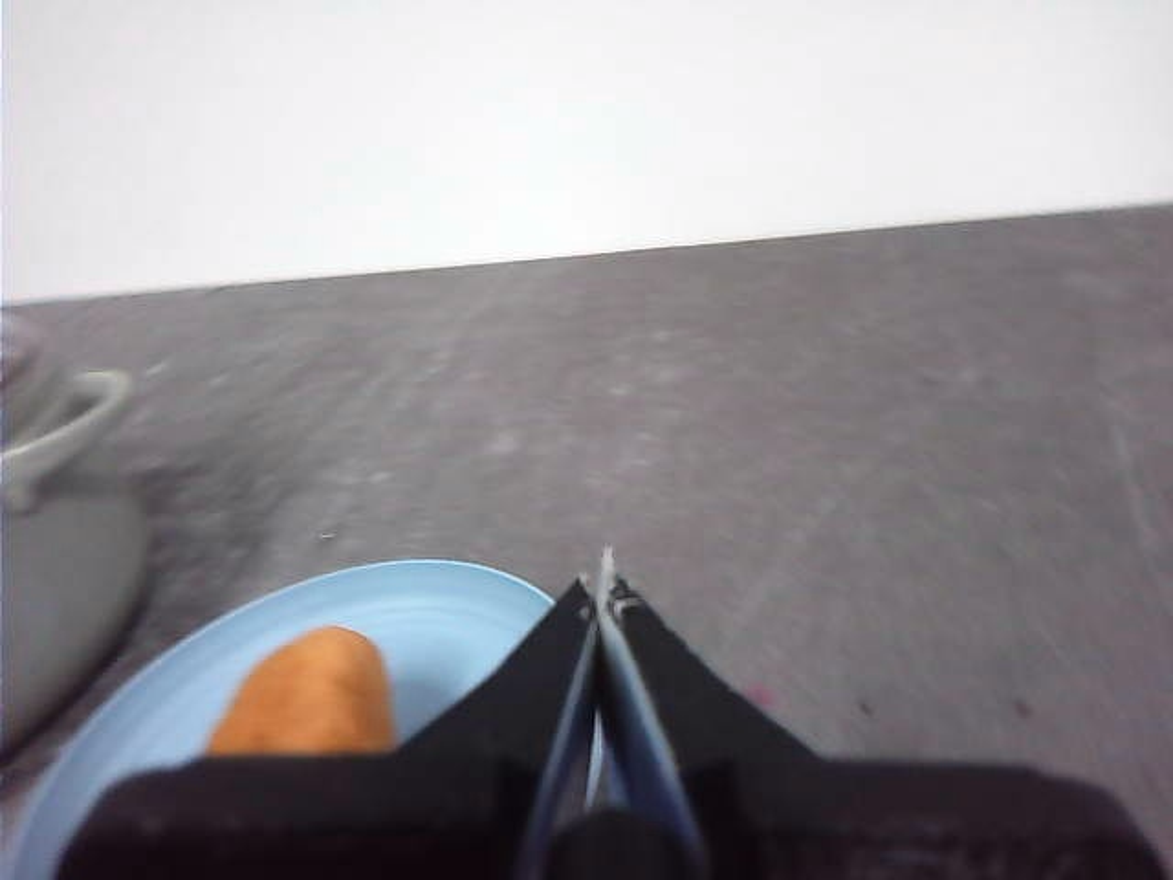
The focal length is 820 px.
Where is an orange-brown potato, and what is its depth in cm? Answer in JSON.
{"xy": [316, 697], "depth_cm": 26.4}
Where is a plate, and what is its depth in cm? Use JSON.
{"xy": [442, 618], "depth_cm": 36.2}
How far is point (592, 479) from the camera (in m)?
0.452
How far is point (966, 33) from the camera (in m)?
0.627
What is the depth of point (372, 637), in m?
0.359
